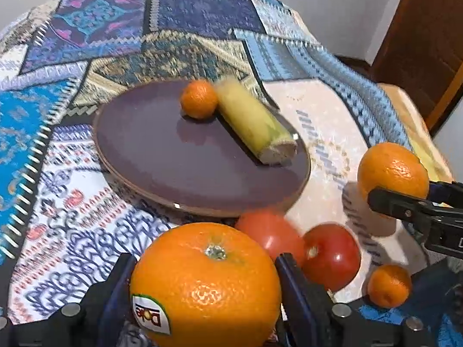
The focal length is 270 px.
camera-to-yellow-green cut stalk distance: 22.2 centimetres
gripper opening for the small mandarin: 3.7 centimetres
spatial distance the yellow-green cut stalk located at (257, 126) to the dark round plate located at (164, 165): 8.5 centimetres
